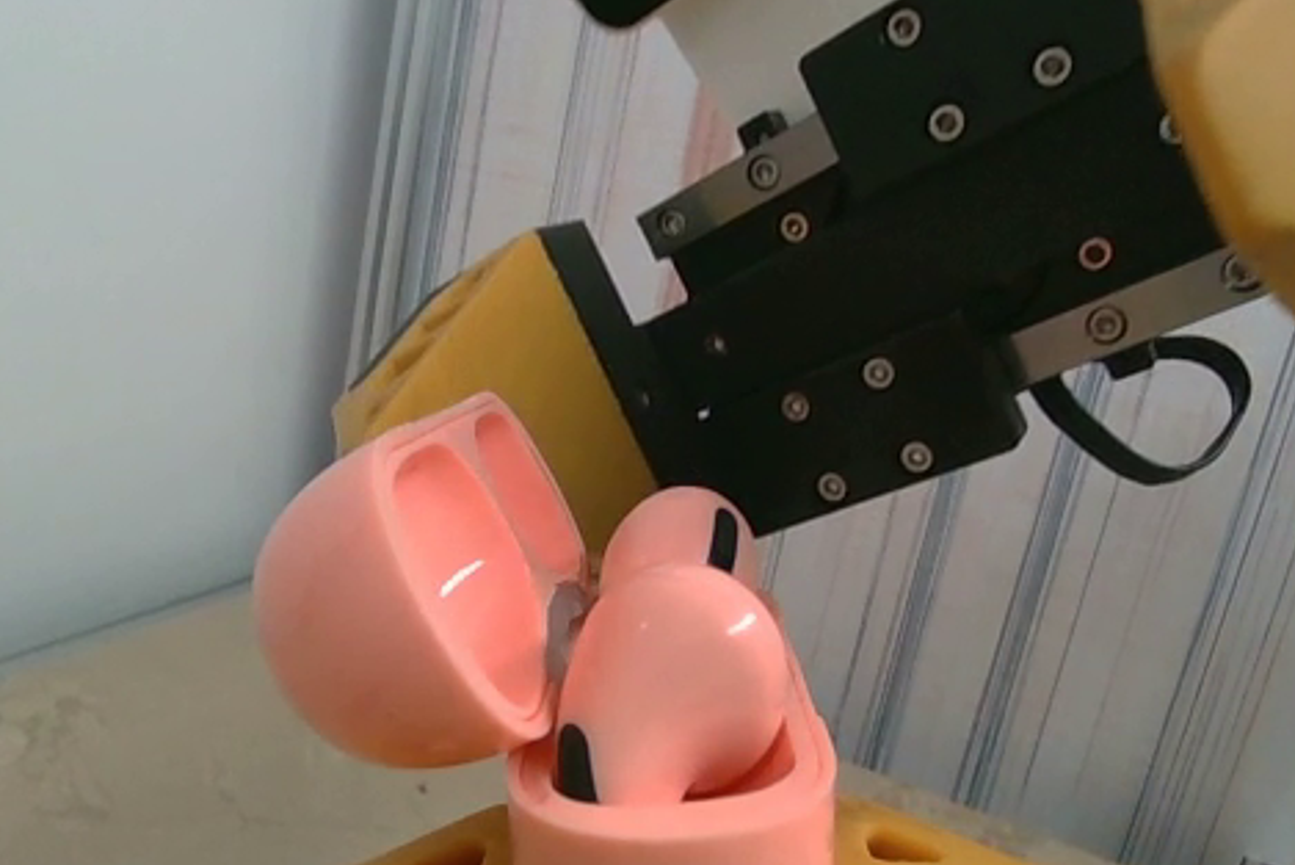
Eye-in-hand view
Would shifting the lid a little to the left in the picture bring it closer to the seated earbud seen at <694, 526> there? no
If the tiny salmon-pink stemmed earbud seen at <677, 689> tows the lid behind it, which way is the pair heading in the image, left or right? right
